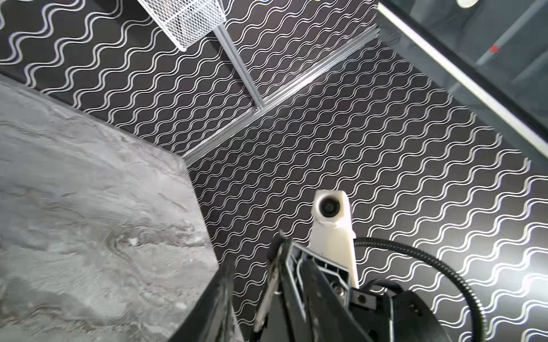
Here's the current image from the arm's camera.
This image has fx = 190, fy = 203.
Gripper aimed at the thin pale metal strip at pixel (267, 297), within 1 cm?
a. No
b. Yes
a. No
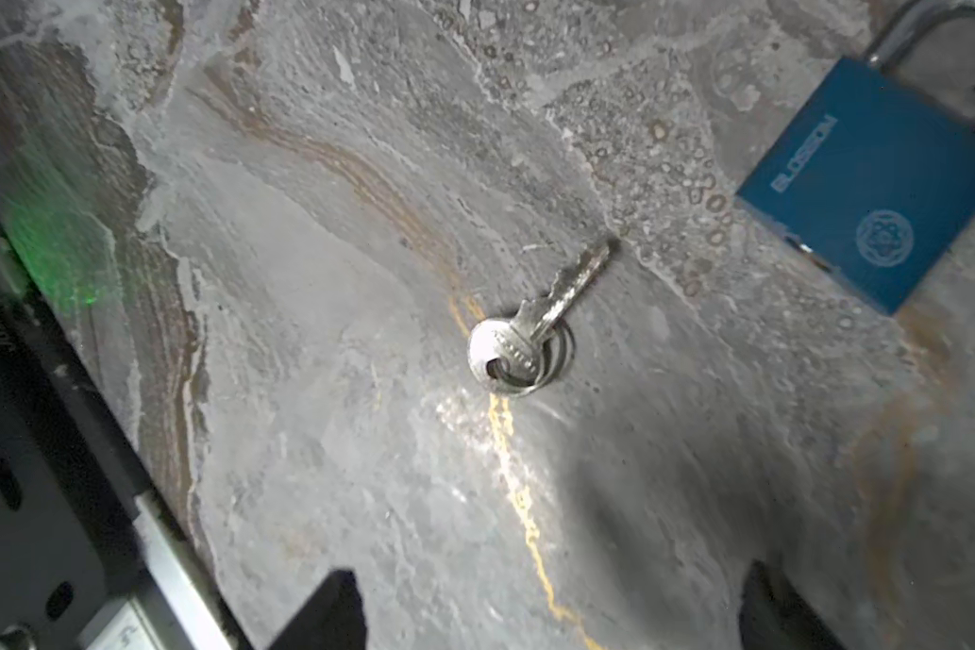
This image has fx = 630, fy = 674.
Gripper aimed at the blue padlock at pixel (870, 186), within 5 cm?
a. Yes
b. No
b. No
